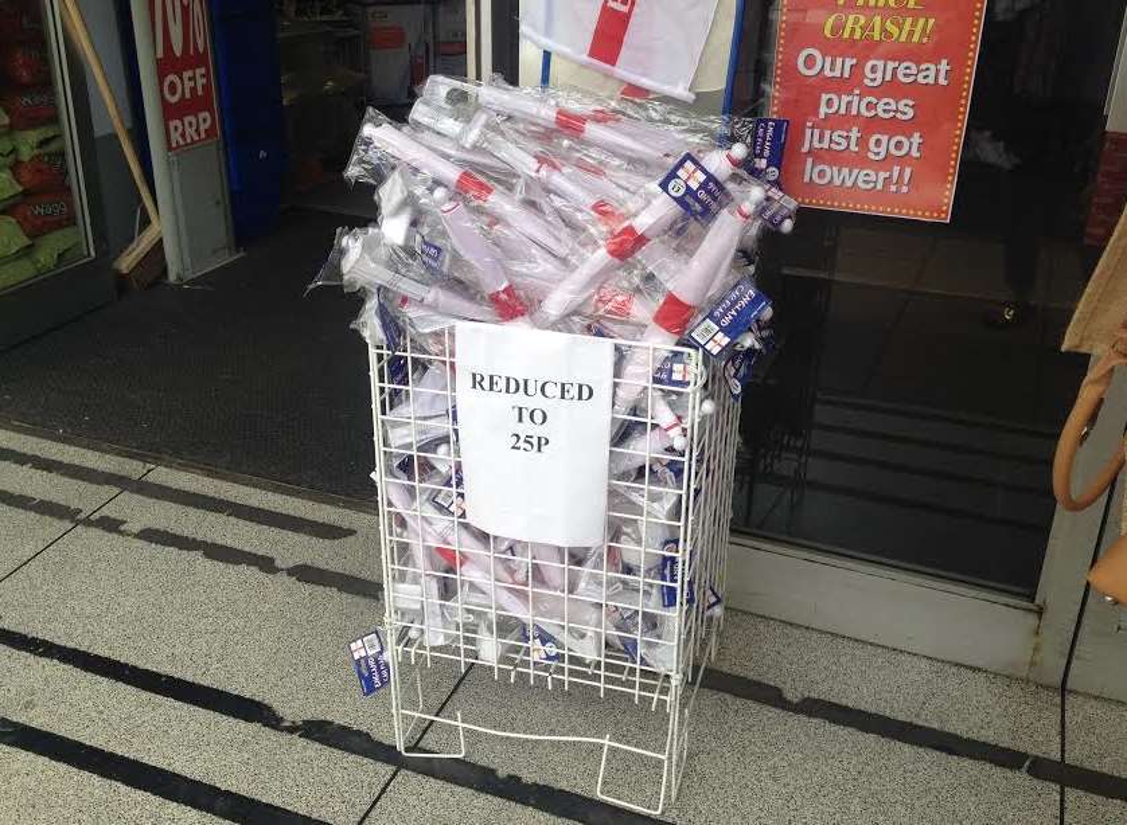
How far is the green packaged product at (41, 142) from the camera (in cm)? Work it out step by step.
Edges: (13, 146), (64, 137)
Real size: about 22.2 cm
Size in the image = sqrt((64 - 13)^2 + (146 - 137)^2) = 52 px
Focal length: about 1070 px
Depth = focal length * real size / size in the image = 1070 * 22.2 / 52 = 456.8 cm
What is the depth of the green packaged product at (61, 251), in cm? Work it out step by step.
Edges: (32, 257), (84, 236)
Real size: about 25.0 cm
Size in the image = sqrt((84 - 32)^2 + (257 - 236)^2) = 56 px
Depth = focal length * real size / size in the image = 1070 * 25.0 / 56 = 477.7 cm
